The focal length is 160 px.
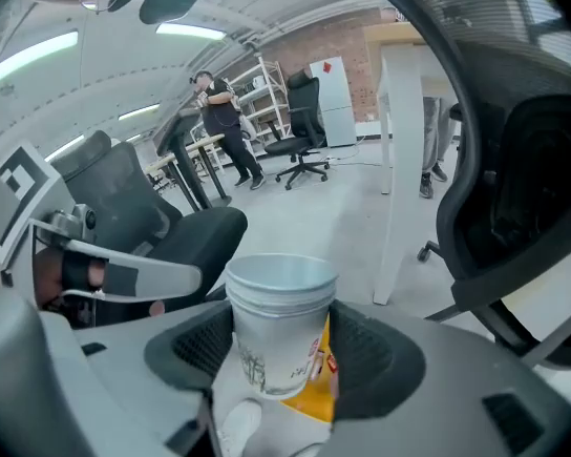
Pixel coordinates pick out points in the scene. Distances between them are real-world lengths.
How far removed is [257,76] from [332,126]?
192.8 centimetres

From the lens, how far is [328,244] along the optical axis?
2.881 ft

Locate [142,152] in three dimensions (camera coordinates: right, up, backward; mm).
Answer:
(-5418, 2830, -4347)

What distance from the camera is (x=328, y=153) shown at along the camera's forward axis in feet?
8.026

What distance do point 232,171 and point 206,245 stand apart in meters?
3.452

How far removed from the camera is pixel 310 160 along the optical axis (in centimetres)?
231.4

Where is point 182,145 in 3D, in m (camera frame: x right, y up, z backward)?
(-0.317, 0.253, -0.397)

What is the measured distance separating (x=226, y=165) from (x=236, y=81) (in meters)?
2.240

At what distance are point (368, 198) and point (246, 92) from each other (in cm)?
355.5

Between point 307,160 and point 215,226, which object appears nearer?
point 215,226

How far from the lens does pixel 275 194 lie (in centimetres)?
161.1

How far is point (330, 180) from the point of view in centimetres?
156.0

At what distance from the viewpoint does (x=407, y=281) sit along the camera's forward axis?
0.568 meters

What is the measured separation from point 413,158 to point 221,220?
1.373 ft

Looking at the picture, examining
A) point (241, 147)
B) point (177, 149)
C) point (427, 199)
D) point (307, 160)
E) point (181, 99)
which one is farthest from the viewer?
point (181, 99)

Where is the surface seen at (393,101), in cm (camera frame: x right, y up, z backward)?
(17.9, 20.6, -18.7)

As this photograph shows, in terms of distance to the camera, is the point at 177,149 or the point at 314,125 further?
the point at 314,125

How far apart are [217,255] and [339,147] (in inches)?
119.72

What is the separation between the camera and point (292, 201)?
140.6cm

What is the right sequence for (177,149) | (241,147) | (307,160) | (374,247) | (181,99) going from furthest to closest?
(181,99)
(307,160)
(241,147)
(374,247)
(177,149)

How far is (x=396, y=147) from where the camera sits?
237 millimetres

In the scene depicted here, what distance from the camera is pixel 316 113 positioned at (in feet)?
4.451
